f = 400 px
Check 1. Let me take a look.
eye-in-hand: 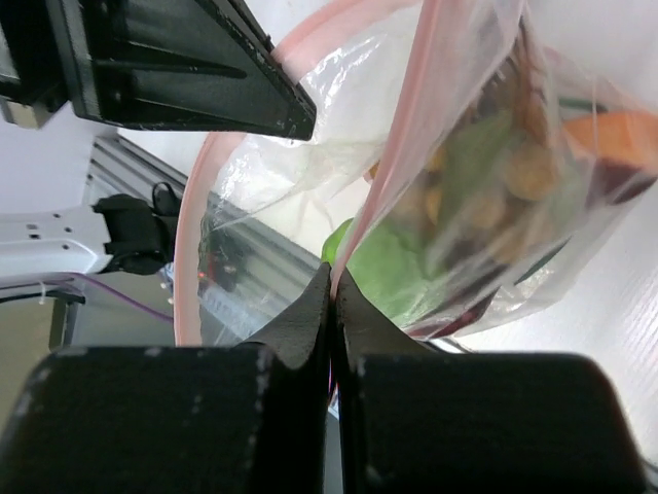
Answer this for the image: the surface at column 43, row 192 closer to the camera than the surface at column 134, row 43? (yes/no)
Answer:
No
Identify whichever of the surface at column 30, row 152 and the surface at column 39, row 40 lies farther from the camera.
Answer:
The surface at column 30, row 152
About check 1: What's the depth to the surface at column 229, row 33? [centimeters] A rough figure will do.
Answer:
Around 14cm
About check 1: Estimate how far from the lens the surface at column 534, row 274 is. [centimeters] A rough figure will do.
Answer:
Around 33cm
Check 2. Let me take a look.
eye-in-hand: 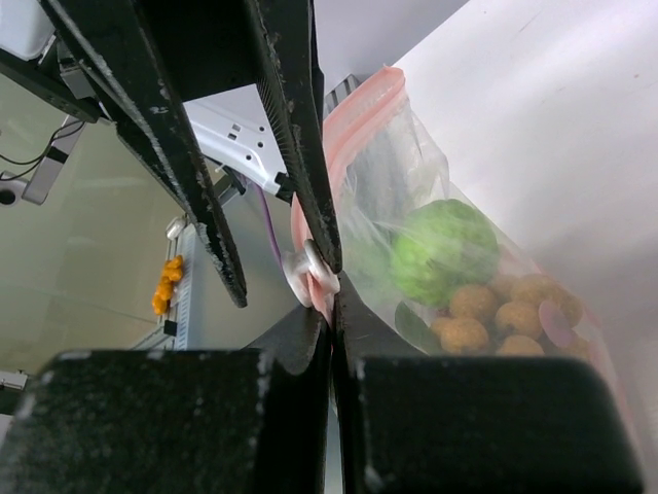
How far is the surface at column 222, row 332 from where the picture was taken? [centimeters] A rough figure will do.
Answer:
Around 65cm
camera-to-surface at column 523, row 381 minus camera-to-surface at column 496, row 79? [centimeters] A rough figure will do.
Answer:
Around -43cm
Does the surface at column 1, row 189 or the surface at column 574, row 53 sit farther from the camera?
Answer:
The surface at column 1, row 189
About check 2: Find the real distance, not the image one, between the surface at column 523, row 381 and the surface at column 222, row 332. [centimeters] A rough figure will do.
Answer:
Around 66cm
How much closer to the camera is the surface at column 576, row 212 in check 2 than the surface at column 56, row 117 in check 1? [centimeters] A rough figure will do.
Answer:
27cm
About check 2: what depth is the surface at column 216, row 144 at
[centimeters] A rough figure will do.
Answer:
Around 45cm
